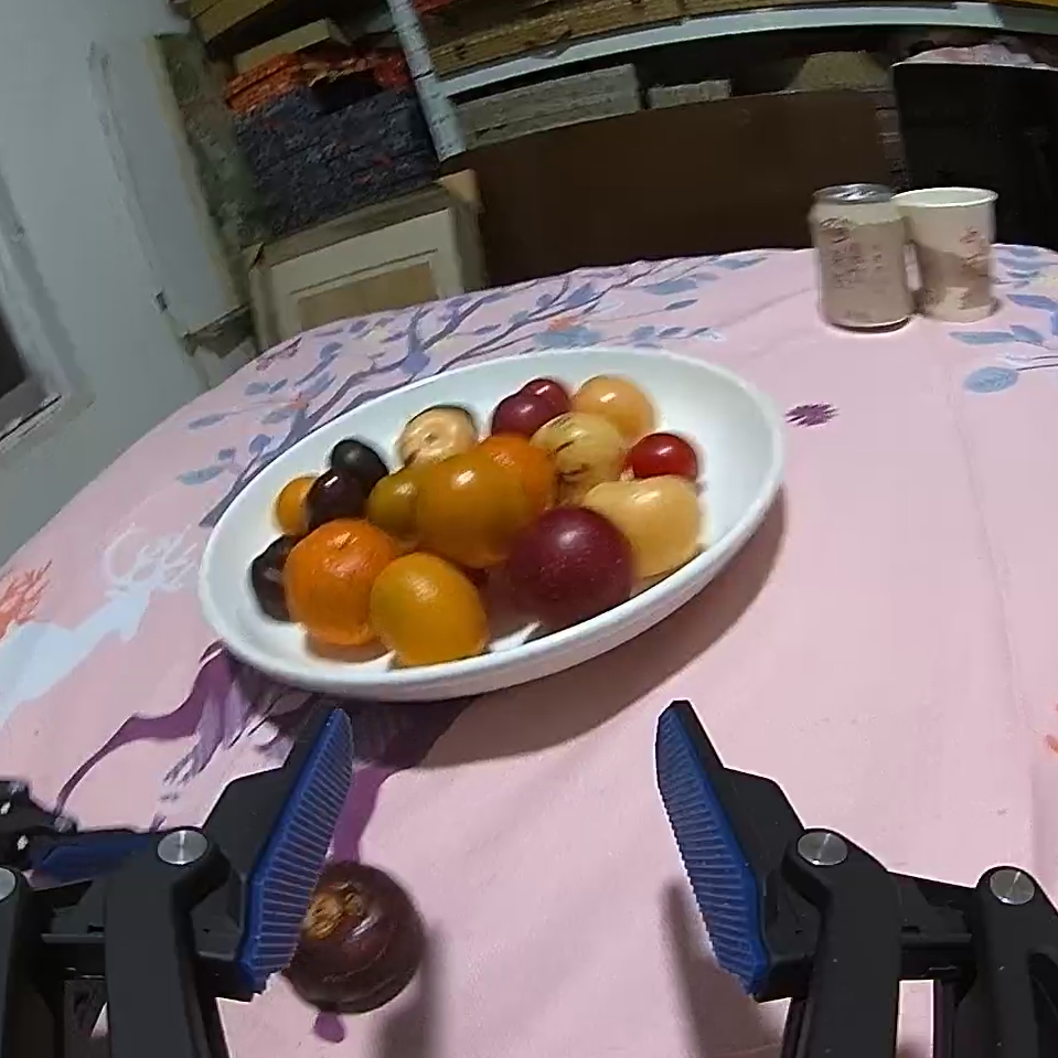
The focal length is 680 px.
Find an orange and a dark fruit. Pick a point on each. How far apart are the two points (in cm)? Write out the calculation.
Orange: pixel (425, 601), depth ≈ 20.8 cm
Dark fruit: pixel (572, 556), depth ≈ 19.1 cm
Difference across the image ≈ 4.6 cm
Depth difference = 20.8 − 19.1 = 1.7 cm
Straight-line distance = √(difference across the image² + depth difference²) = √(4.6² + 1.7²) = 4.9 cm
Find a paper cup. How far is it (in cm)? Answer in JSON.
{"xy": [952, 237], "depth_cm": 33.0}
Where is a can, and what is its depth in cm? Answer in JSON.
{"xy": [854, 223], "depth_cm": 34.7}
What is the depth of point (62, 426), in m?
1.226
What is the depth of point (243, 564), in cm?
29.3
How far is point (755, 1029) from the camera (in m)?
0.113
